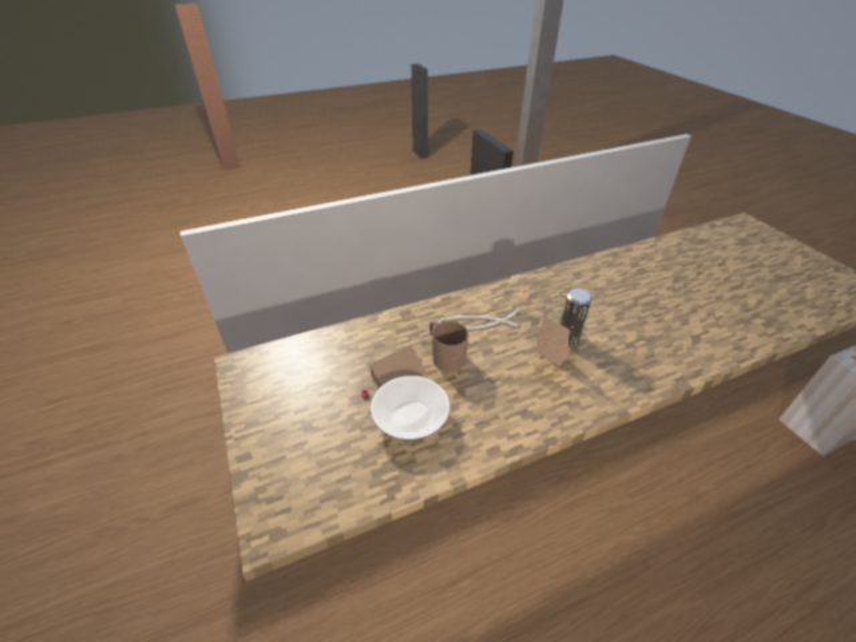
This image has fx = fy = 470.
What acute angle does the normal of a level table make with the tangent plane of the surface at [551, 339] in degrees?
0

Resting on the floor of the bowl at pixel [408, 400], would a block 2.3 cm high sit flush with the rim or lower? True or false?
true

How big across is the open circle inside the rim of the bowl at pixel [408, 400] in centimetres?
14.3

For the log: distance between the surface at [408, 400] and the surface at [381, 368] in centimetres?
9.4

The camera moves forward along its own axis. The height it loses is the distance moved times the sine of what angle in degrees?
42

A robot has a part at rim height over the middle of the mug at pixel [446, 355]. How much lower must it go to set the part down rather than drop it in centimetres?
7.9

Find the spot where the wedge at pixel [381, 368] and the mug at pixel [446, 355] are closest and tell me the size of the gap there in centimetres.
2.7

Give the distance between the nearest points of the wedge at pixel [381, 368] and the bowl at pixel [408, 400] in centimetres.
3.2

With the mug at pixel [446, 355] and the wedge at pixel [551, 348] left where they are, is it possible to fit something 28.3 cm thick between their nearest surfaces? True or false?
false

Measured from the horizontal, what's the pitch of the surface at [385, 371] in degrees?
32

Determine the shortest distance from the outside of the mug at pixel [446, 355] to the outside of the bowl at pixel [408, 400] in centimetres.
6.7

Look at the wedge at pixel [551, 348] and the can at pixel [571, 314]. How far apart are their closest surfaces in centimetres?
2.7

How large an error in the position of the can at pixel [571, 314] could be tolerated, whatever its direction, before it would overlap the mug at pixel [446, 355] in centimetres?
22.5

